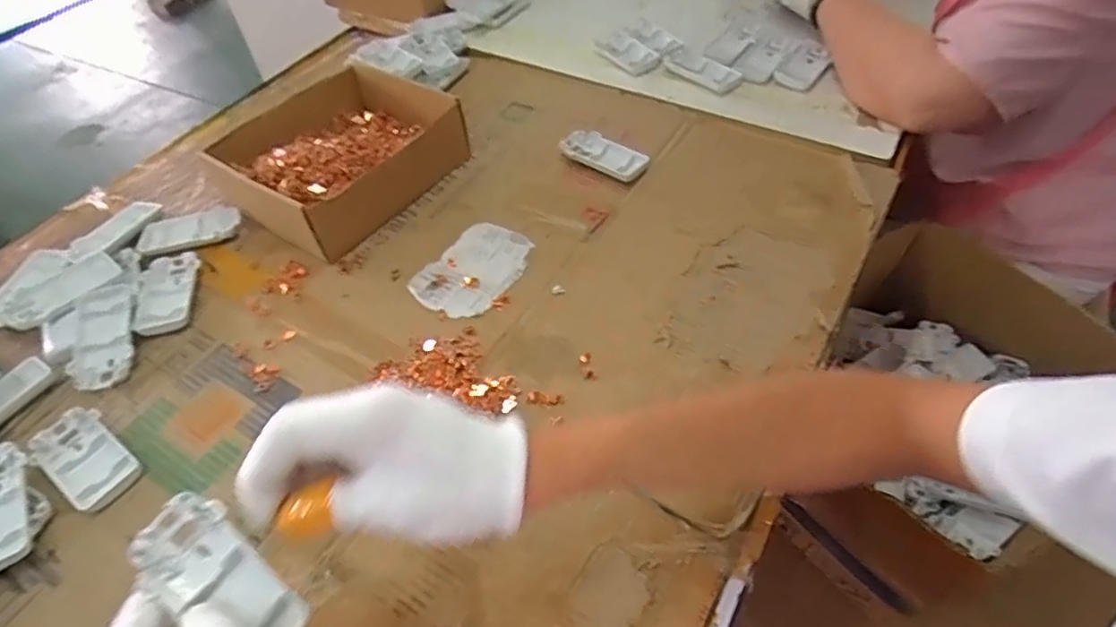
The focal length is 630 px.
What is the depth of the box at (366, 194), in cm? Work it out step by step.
Edge pixels: (261, 225), (438, 89)
Actual size ≈ 23.6 cm
Size in the image = √((438 - 261)² + (225 - 89)²) = 223 px
Distance = focal length · actual size / size in the image = 630 · 23.6 / 223 = 66.7 cm
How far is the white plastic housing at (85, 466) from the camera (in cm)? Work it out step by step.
Edge pixels: (55, 421), (117, 497)
Actual size ≈ 7.5 cm
Size in the image = √((117 - 55)² + (497 - 421)²) = 98 px
Distance = focal length · actual size / size in the image = 630 · 7.5 / 98 = 48.2 cm
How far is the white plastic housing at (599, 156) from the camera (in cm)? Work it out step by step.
Edge pixels: (564, 138), (643, 172)
Actual size ≈ 9.3 cm
Size in the image = √((643 - 564)² + (172 - 138)²) = 86 px
Distance = focal length · actual size / size in the image = 630 · 9.3 / 86 = 68.1 cm
